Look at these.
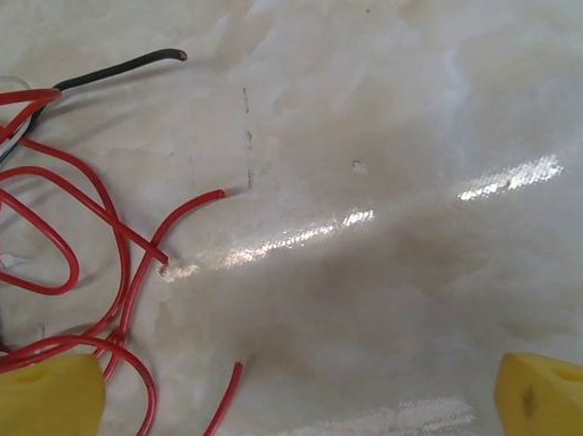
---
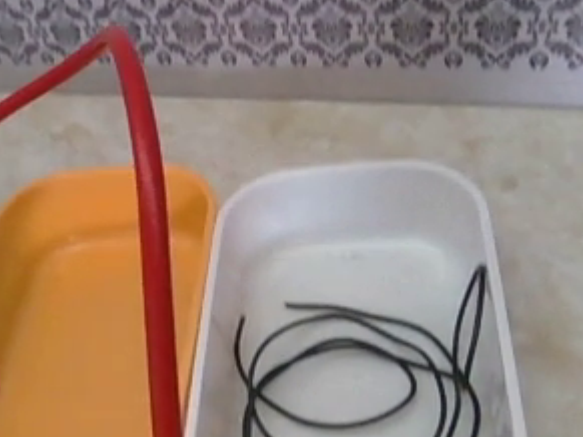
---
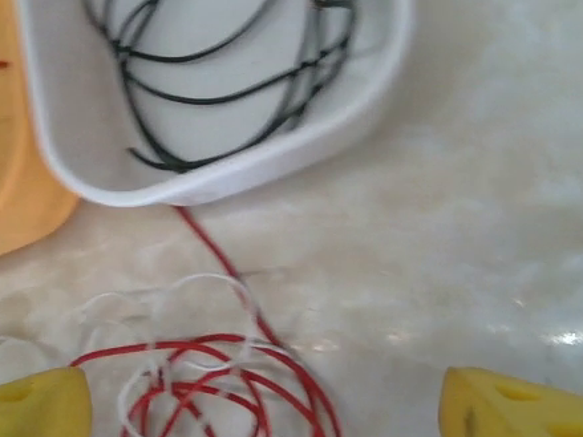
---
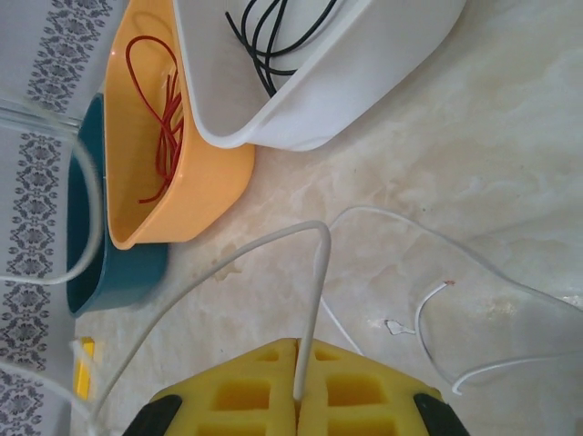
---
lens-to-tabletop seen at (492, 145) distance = 15.1 cm
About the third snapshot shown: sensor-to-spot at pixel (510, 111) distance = 23.2 cm
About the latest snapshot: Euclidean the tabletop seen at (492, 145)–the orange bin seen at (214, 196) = 17.8 cm
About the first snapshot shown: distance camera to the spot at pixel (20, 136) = 18.7 cm
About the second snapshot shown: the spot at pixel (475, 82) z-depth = 63.3 cm
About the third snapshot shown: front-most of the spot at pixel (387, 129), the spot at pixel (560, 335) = the spot at pixel (560, 335)
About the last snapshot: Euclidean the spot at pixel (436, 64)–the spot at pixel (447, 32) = 1.5 cm
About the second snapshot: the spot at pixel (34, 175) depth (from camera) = 66.0 cm
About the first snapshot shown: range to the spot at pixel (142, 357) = 18.1 cm
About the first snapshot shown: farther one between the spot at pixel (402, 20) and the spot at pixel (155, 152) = the spot at pixel (155, 152)
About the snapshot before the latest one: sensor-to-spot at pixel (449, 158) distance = 23.5 cm
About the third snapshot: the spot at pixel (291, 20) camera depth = 26.4 cm
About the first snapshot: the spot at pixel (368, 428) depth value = 16.2 cm
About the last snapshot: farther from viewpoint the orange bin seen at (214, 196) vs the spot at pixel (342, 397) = the orange bin seen at (214, 196)
